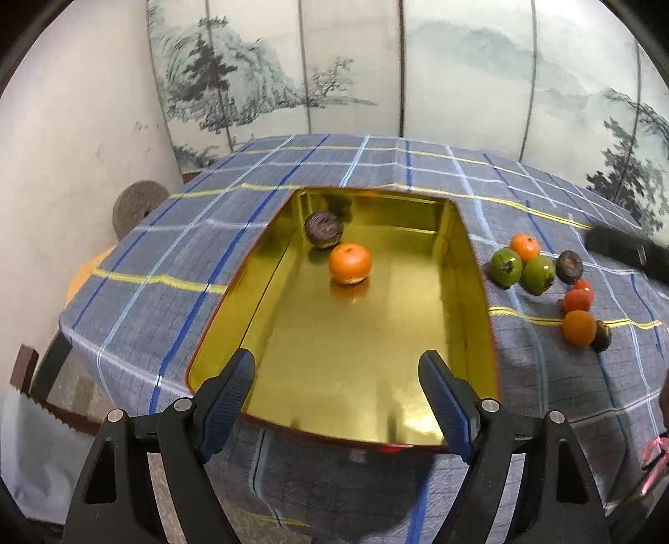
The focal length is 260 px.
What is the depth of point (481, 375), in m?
0.13
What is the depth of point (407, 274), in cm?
24.0
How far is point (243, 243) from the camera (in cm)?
28.8
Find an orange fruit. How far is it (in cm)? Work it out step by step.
Location: (349, 261)
Edge pixels: (328, 264), (371, 264)
Apparent size = 371 - 328 = 43 px
Physical size ~ 3.7 cm
Distance = focal length * physical size / apparent size = 260 * 3.7 / 43 = 22.4 cm
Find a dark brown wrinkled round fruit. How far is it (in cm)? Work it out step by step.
Location: (324, 227)
Edge pixels: (320, 211), (329, 247)
Apparent size = sqrt((329 - 320)**2 + (247 - 211)**2) = 37 px
Physical size ~ 4.0 cm
Distance = focal length * physical size / apparent size = 260 * 4.0 / 37 = 28.1 cm
